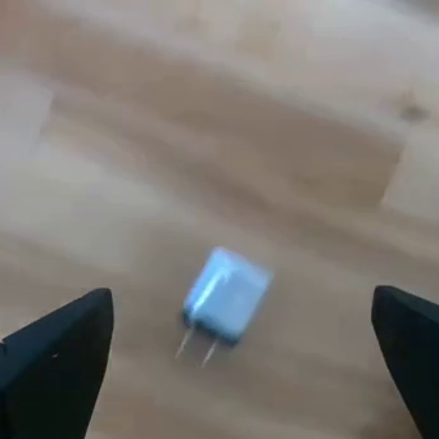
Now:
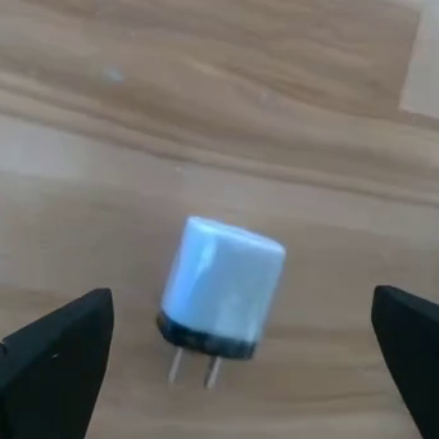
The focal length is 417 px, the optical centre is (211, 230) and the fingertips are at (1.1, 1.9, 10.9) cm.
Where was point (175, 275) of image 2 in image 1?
[198, 281]
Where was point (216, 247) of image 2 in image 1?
[227, 265]
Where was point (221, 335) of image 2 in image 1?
[216, 324]
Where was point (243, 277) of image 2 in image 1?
[240, 287]
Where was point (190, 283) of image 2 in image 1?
[204, 286]
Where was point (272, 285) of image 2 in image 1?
[259, 297]
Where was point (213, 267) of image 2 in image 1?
[223, 278]
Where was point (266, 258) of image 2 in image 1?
[257, 279]
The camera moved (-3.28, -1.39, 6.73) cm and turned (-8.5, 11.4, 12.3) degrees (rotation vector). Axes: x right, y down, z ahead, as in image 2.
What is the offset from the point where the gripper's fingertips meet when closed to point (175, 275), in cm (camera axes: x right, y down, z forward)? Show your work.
Match in image 1: (198, 281)
Lens distortion: small
Without the rotation = (198, 281) rotated by (8.5, -11.4, -12.3) degrees = (119, 230)
Parallax in x = 119 - 175 = -56 px
Pixels from centre = 119 - 211 = -92 px
Depth = (focal length * move right - pixels from centre * move ahead) / parallax = (417 * (-3.28) - (-92) * 6.73) / (-56) = (-1367.76 - (-619.16)) / (-56) = -748.6 / (-56) = 13.4 cm
Right of the camera = (x - centre x) * depth / focal length = (175 - 211) * 13.4 / 417 = -1.2 cm
Down from the camera = (y - centre y) * depth / focal length = (275 - 230) * 13.4 / 417 = 1.4 cm
From the fingertips = (right, down, depth) - fingertips = (-1.2, 1.4, 13.4) - (1.1, 1.9, 10.9) = (-2.3, -0.5, 2.5) cm
Between the fingers? no
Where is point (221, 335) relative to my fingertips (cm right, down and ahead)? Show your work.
Match in image 1: (216, 324)
Lens distortion: small
Without the rotation = (216, 324) rotated by (8.5, -11.4, -12.3) degrees = (147, 267)
Parallax in x = 147 - 221 = -74 px
Pixels from centre = 147 - 211 = -64 px
Depth = (focal length * move right - pixels from centre * move ahead) / parallax = (417 * (-3.28) - (-64) * 6.73) / (-74) = (-1367.76 - (-430.72)) / (-74) = -937.04 / (-74) = 12.7 cm
Right of the camera = (x - centre x) * depth / focal length = (221 - 211) * 12.7 / 417 = 0.3 cm
Down from the camera = (y - centre y) * depth / focal length = (335 - 230) * 12.7 / 417 = 3.2 cm
From the fingertips = (right, down, depth) - fingertips = (0.3, 3.2, 12.7) - (1.1, 1.9, 10.9) = (-0.8, 1.3, 1.8) cm
Between the fingers? no
